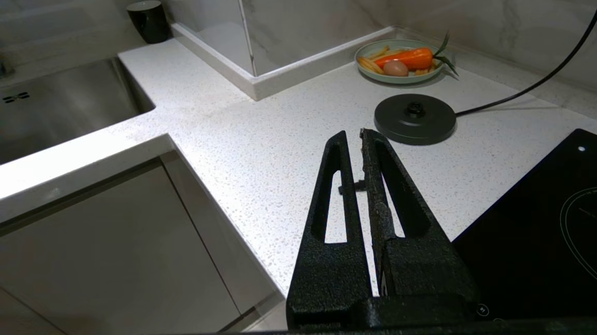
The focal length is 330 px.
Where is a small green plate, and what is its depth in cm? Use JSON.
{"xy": [372, 48], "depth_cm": 80.3}
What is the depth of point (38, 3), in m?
0.861
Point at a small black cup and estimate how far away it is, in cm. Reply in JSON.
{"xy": [146, 10], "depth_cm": 89.8}
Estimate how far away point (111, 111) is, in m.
0.991
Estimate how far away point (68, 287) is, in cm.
65.2
